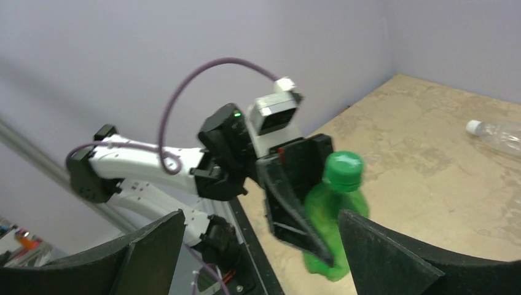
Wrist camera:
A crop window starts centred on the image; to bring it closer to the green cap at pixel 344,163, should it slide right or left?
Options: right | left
right
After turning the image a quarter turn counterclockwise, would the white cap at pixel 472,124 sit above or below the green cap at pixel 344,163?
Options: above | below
above
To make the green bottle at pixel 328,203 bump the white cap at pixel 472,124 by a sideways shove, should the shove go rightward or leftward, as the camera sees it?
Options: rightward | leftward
rightward
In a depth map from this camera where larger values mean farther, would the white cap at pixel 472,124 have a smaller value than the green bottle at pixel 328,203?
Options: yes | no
no
